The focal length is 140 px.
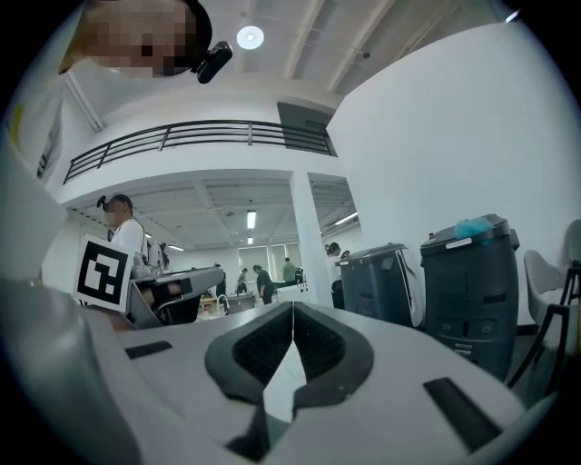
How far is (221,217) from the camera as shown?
11.471 ft

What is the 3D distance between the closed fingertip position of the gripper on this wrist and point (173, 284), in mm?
131

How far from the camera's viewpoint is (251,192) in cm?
269.5

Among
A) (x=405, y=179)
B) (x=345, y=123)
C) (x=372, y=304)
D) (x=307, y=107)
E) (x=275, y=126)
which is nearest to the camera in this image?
(x=372, y=304)

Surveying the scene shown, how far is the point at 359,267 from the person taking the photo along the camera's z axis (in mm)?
1091

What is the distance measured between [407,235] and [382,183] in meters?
0.75

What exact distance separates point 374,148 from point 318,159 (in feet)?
2.97

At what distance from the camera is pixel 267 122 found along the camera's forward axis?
2.25 meters

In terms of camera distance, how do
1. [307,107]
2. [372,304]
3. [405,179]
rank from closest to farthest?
[372,304]
[405,179]
[307,107]

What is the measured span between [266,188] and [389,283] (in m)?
2.52

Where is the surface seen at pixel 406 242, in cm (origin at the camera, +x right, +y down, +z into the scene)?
(135.3, 11.3, 134.8)

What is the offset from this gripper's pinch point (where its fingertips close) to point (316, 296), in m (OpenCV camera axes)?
(0.291, 0.691, 1.410)

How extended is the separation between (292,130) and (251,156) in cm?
142.6

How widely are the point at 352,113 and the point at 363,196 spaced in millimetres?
1489

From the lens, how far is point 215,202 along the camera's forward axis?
2746 millimetres

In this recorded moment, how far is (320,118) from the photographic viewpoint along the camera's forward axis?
4.45m

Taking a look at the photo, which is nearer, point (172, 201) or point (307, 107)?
point (172, 201)

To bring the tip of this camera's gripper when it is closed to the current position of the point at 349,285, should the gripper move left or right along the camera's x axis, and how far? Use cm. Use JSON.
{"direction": "right", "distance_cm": 55.9}

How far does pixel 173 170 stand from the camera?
134.3 cm

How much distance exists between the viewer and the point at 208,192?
7.534 feet

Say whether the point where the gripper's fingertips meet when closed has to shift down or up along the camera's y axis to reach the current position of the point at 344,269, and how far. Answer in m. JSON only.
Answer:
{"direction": "down", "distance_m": 0.303}

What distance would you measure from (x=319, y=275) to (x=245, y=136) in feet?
8.22

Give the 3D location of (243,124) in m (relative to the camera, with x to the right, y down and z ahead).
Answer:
(-0.911, -2.040, 2.093)

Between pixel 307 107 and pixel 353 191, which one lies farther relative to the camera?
pixel 307 107

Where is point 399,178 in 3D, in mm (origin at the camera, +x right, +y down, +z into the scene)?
(1298, -664, 1336)

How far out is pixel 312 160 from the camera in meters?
2.08

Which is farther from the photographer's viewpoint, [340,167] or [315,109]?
[315,109]
